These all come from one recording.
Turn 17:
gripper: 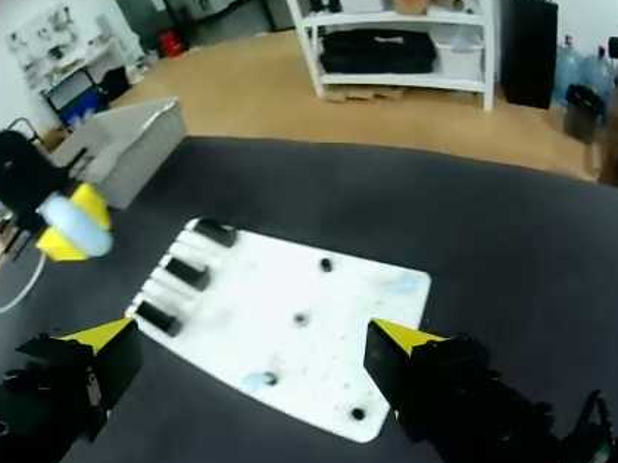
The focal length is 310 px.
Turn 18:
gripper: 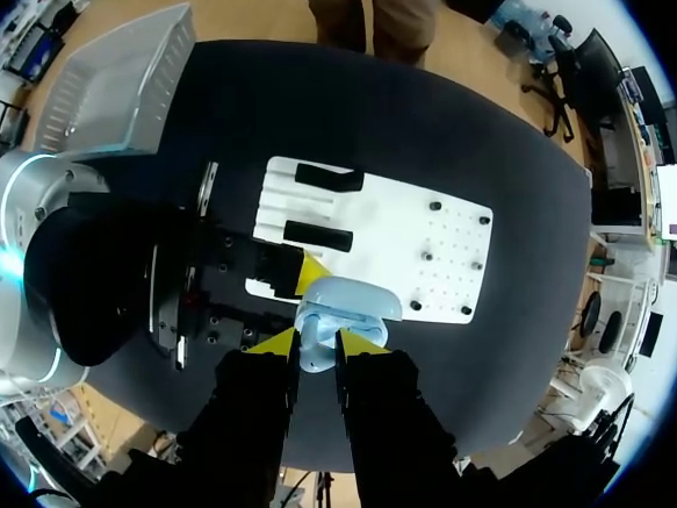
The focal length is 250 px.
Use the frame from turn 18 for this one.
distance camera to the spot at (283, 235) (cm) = 24.1
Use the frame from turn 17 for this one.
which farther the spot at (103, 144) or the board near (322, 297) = spot at (103, 144)
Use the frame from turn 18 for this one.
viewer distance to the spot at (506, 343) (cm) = 32.1
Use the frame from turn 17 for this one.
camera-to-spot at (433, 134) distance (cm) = 153.5
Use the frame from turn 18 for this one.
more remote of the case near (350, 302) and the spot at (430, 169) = spot at (430, 169)
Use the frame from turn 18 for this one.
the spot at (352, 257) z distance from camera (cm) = 27.3
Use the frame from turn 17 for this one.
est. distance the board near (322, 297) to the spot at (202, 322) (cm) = 12.5
